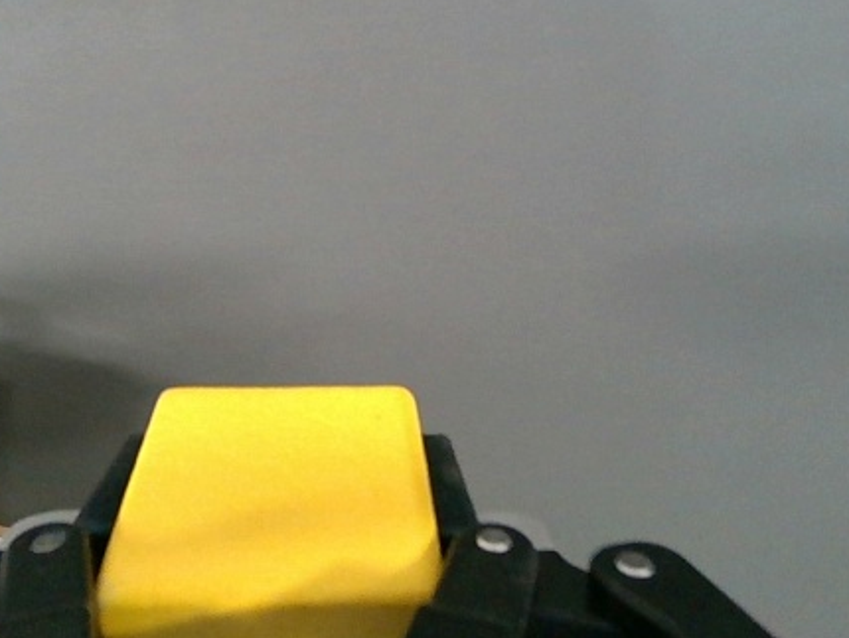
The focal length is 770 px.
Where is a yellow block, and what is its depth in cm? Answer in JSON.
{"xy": [275, 548], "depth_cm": 10.9}
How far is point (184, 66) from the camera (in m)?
0.505
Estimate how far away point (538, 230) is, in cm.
51.6
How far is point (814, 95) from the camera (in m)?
0.485
